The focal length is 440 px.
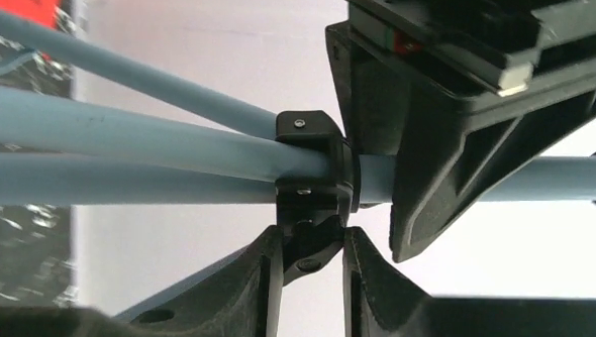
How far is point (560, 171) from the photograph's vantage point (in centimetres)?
15.4

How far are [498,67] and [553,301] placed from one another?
2.96 inches

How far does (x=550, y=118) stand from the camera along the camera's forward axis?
0.436ft

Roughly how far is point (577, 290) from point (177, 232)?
58.5cm

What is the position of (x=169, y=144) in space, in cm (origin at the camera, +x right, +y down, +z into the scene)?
(-3.4, -0.6, 12.0)

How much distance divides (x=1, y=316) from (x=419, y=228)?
0.451ft

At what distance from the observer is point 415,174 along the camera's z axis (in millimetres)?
133

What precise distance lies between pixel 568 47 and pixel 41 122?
0.434 ft

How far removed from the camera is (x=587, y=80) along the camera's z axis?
112 mm

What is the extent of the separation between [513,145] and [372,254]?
6.7cm

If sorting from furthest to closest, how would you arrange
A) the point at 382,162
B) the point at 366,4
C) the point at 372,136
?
the point at 372,136 > the point at 382,162 > the point at 366,4

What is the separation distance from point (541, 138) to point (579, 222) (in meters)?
0.587

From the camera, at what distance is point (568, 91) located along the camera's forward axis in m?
0.111

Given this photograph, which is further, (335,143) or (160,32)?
(160,32)

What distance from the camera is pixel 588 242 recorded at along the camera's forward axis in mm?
609

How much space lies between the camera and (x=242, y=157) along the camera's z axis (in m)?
0.130

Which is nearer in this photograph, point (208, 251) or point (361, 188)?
point (361, 188)

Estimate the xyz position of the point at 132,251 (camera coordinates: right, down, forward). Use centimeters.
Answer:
(-22.0, 11.2, 60.2)

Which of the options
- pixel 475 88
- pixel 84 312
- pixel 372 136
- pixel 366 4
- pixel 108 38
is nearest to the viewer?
pixel 84 312

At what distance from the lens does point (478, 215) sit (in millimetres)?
610

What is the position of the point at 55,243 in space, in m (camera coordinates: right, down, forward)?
(-0.281, 0.088, 0.529)

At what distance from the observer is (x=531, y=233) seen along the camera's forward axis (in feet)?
1.989

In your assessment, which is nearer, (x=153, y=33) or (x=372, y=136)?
(x=372, y=136)
